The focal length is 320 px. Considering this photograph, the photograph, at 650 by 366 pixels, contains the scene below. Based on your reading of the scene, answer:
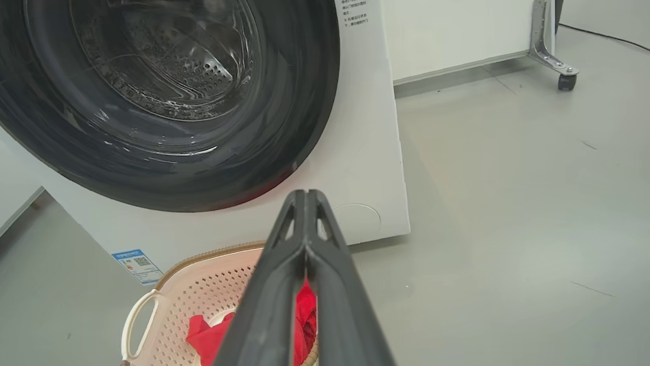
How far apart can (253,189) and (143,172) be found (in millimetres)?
171

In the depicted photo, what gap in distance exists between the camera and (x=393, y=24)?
97.2 cm

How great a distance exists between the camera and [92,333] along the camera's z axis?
686mm

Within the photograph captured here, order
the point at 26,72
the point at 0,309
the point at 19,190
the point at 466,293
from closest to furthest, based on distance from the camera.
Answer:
the point at 26,72 < the point at 466,293 < the point at 0,309 < the point at 19,190

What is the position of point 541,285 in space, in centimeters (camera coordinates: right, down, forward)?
(36.0, 17.0, 52.3)

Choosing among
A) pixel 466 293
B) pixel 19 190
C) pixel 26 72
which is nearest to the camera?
pixel 26 72

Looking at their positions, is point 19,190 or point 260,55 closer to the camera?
point 260,55

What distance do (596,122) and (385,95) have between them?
0.696 metres

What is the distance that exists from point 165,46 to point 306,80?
21.2cm

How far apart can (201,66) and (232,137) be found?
0.110 meters

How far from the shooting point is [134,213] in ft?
1.836

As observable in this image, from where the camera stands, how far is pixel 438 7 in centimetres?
94.2

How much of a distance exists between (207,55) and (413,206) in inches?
20.73

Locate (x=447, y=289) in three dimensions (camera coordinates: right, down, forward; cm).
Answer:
(21.7, 18.8, 56.0)

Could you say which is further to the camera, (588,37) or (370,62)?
(588,37)

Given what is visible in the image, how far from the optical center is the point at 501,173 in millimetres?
754

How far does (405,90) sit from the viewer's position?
117.9 centimetres

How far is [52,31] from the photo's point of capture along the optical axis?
40.1cm

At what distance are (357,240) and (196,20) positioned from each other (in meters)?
0.459

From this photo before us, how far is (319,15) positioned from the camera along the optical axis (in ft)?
1.221

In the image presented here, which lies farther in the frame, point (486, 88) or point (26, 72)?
point (486, 88)

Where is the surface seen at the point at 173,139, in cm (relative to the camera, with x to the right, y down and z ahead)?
(-23.5, -6.8, 48.9)

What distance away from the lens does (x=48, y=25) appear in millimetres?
395
